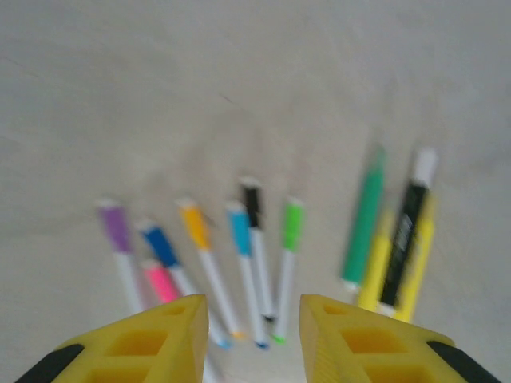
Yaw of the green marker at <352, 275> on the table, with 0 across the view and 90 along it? 73 deg
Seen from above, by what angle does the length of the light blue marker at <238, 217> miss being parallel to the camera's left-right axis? 78 deg
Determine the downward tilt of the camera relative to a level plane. 80 deg
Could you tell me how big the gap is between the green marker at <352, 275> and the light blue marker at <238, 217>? 69 mm
